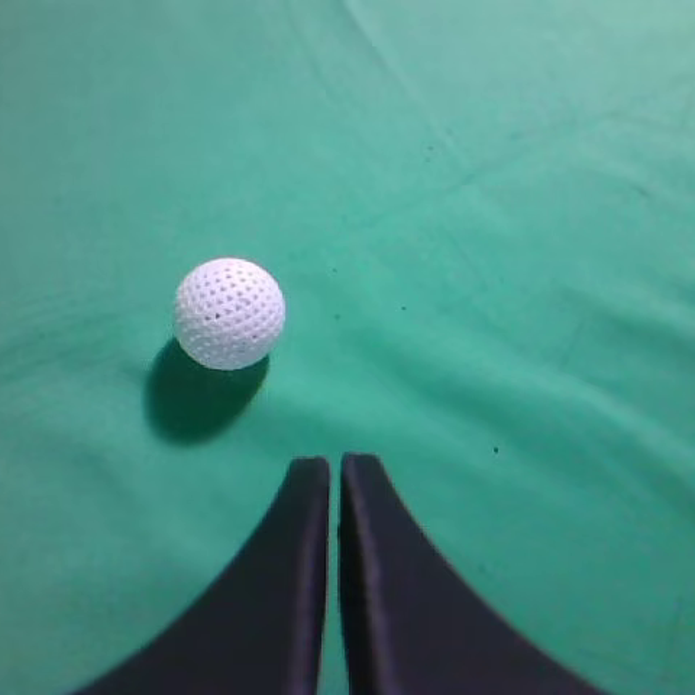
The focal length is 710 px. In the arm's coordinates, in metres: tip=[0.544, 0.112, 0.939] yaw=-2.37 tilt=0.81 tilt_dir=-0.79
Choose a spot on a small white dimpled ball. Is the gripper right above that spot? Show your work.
Small white dimpled ball: pixel (230, 310)
Going straight down, the gripper lands at: (332, 587)
Error right in the image ~ -0.035 m
Error up in the image ~ 0.082 m
Image right, in the arm's axes = (cos(yaw), sin(yaw)) = (cos(-2.37), sin(-2.37)) = (-0.717, -0.697)
Image up, in the arm's axes = (-sin(yaw), cos(yaw)) = (0.697, -0.717)
Move = error right * image right + error up * image up = -0.035 * (-0.717, -0.697) + 0.082 * (0.697, -0.717) = (0.082, -0.034) m
Target = tip + move = (0.544, 0.112) + (0.082, -0.034) = (0.626, 0.078) m
Length of the move = sqrt(0.082**2 + (-0.034)**2) = 0.089 m
Lined up (within 0.02 m)? 0.089 >= 0.02, so no
